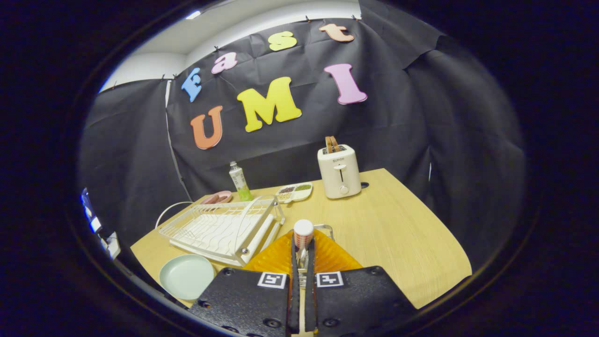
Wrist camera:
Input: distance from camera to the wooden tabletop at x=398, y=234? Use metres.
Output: I'd say 0.239 m.
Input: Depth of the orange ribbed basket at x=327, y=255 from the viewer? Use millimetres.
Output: It's roughly 92 mm from the lens.
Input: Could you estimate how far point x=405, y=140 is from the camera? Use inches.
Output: The depth is 25.0 in.
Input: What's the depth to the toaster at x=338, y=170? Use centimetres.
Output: Maybe 44.9 cm.
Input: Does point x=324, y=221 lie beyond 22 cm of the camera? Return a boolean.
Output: true
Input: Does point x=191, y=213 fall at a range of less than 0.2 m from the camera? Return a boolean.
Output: false
